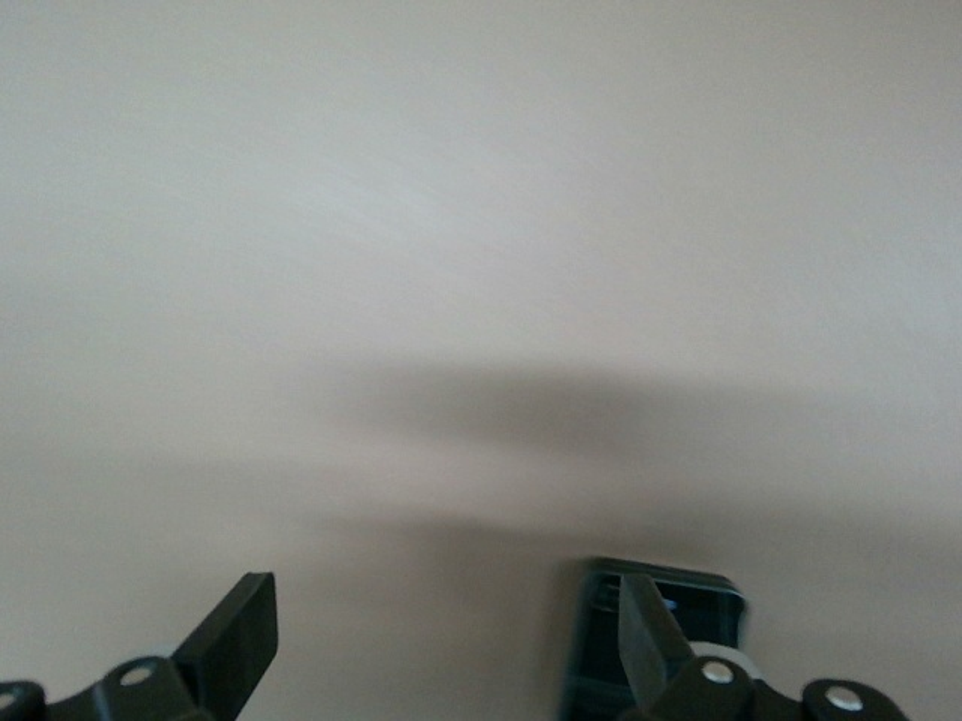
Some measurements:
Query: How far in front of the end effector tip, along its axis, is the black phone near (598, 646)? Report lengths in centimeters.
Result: 6.6 cm
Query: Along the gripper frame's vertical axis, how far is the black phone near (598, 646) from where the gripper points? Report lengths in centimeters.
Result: down 5.7 cm
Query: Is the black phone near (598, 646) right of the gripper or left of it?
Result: right
